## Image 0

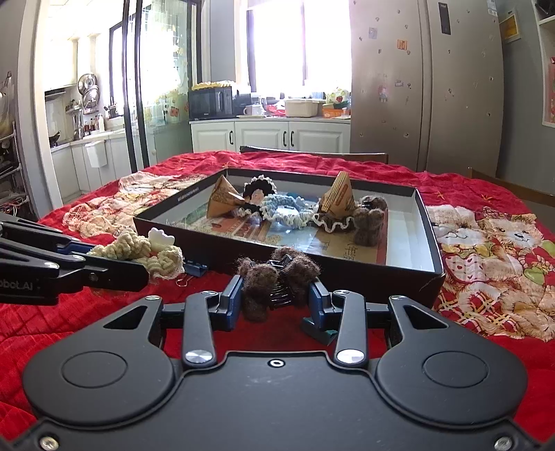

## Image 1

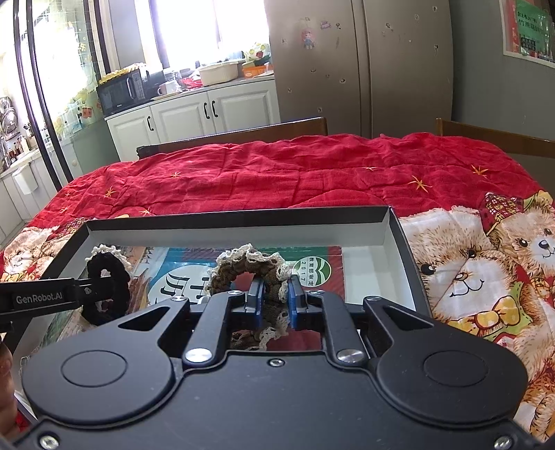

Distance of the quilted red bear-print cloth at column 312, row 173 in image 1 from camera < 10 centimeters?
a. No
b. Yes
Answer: a. No
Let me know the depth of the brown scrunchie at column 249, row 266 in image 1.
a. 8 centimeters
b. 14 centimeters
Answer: b. 14 centimeters
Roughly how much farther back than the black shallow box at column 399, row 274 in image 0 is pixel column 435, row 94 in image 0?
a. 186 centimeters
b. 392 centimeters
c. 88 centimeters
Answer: c. 88 centimeters
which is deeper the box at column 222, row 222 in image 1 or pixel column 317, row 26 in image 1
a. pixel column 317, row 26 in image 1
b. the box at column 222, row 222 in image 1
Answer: a. pixel column 317, row 26 in image 1
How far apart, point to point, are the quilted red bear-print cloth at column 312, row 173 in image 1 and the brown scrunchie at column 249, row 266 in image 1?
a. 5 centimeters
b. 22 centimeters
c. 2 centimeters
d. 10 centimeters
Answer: b. 22 centimeters
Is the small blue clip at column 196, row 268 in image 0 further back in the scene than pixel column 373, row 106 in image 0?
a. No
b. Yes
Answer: a. No
